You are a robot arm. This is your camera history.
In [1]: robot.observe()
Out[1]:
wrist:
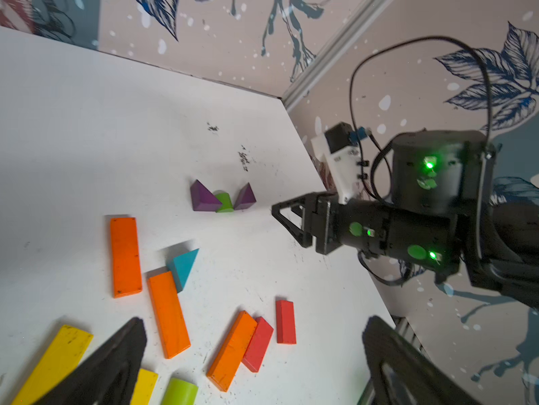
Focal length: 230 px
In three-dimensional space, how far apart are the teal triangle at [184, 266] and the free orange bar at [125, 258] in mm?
70 millimetres
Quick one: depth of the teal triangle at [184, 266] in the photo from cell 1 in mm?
293 millimetres
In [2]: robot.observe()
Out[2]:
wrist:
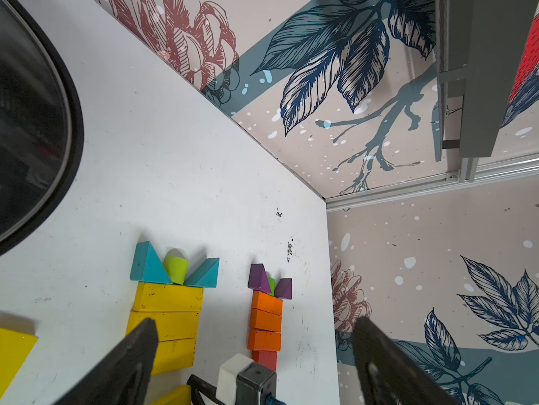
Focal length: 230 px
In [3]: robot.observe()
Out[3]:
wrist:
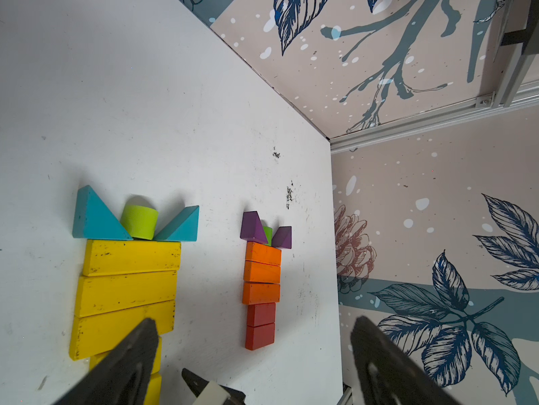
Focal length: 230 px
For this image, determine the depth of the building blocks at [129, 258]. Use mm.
212 millimetres
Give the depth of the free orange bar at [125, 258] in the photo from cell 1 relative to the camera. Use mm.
264 millimetres
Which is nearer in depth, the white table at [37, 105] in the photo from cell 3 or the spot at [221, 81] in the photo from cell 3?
the white table at [37, 105] in the photo from cell 3
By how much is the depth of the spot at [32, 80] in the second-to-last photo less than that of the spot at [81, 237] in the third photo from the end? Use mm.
123 millimetres
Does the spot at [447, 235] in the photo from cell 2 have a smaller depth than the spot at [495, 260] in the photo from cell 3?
no
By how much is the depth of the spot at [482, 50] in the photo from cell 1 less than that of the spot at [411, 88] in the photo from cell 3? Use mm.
103 millimetres
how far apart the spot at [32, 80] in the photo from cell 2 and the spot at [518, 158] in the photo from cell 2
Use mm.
963 millimetres
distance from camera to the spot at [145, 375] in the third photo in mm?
83 millimetres
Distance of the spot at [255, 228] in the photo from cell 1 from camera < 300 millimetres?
no
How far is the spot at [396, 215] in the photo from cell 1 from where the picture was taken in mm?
248 millimetres
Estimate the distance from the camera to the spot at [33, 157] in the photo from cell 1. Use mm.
254 millimetres
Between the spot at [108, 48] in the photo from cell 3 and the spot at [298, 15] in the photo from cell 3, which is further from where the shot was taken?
the spot at [298, 15] in the photo from cell 3
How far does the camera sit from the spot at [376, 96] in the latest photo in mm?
610 millimetres
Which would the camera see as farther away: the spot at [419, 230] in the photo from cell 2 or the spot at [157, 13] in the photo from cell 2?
the spot at [419, 230] in the photo from cell 2
